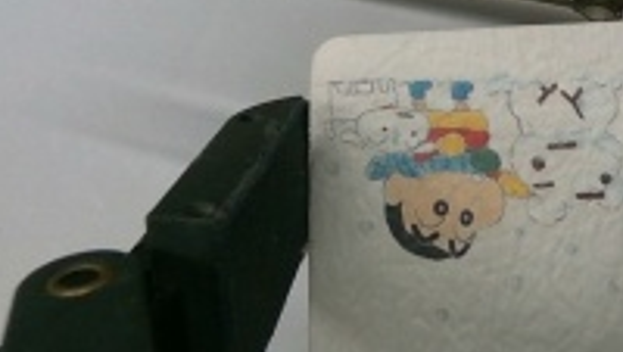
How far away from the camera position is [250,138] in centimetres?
8.7

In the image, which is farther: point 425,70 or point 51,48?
point 51,48

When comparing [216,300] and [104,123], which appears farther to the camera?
[104,123]

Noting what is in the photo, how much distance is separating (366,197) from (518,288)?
2.4 cm

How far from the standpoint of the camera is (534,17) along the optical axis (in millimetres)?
205

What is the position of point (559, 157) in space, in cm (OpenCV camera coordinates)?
(3.4, -0.2, 8.9)

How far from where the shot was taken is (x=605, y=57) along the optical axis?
0.293 ft

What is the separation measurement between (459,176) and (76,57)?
18.7 centimetres

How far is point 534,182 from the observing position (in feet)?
0.293

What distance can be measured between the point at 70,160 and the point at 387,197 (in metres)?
0.163

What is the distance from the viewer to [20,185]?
9.19 inches

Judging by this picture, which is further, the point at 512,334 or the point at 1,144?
the point at 1,144

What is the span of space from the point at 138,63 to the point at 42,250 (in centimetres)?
6.5

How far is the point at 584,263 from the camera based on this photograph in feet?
0.283

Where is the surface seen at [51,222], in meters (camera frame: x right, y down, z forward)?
(-0.077, 0.013, 0.226)

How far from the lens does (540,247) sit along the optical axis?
8.8 centimetres

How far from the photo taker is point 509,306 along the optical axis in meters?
0.088

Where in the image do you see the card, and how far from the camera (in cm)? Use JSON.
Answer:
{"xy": [499, 216], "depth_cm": 8.9}
